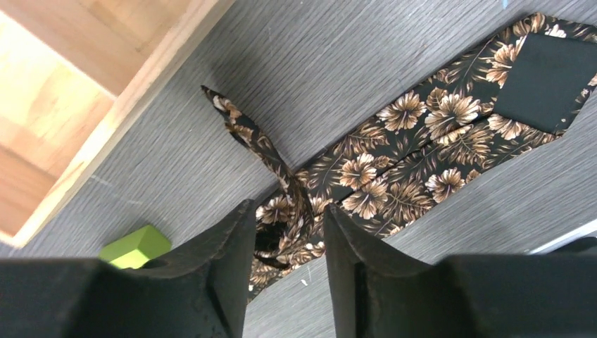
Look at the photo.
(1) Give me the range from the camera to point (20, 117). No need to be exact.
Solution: roughly 17 cm
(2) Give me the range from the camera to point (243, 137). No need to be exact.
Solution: roughly 17 cm
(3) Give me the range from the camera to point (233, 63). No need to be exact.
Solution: roughly 16 cm
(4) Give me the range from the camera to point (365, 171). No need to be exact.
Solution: roughly 19 cm
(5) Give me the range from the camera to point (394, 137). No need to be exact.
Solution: roughly 18 cm
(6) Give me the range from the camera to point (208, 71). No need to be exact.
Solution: roughly 16 cm
